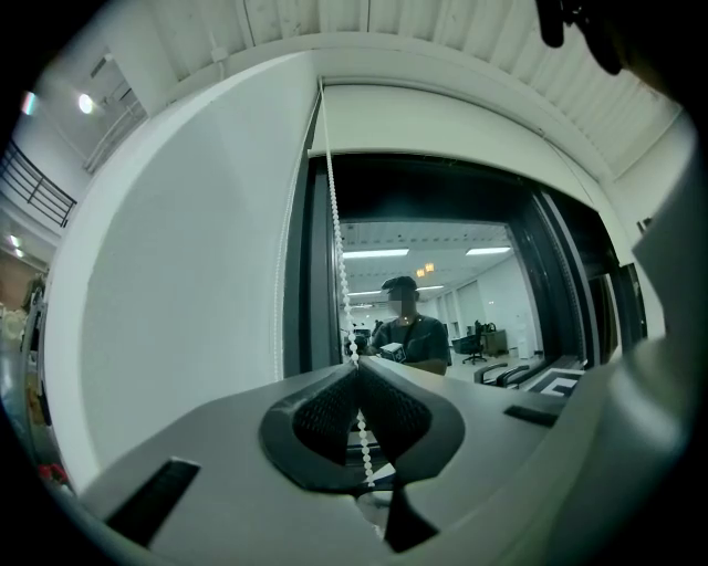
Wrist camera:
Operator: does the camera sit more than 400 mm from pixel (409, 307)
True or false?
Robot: true
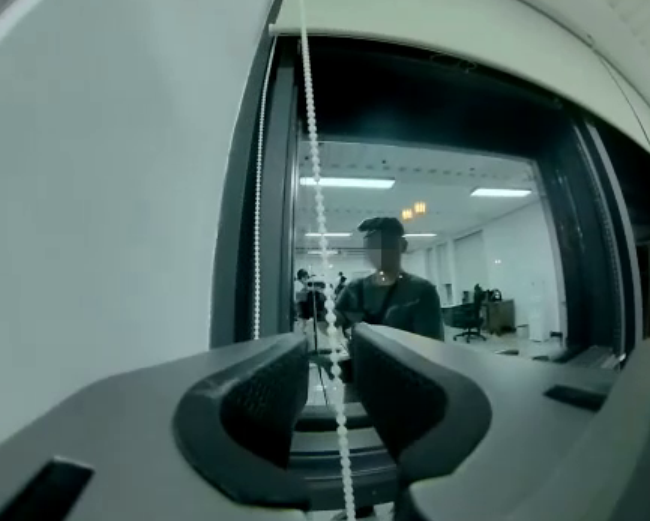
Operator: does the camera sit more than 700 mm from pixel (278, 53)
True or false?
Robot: false
